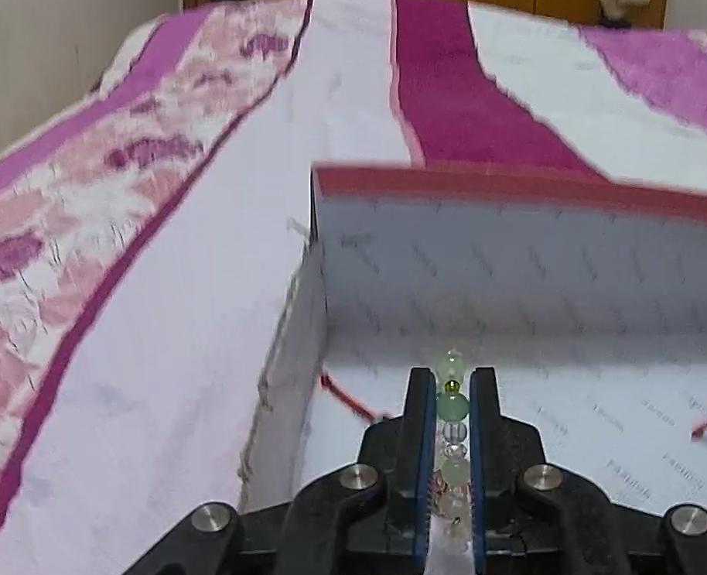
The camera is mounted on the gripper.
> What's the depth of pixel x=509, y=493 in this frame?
Around 74 millimeters
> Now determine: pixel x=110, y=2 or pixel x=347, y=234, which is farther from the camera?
Pixel x=110, y=2
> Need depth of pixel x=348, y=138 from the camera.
Around 461 millimeters
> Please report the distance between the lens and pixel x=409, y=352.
Around 220 millimeters
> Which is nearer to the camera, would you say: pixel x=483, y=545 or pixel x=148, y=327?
Pixel x=483, y=545
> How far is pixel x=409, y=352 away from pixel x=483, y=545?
Around 154 millimeters
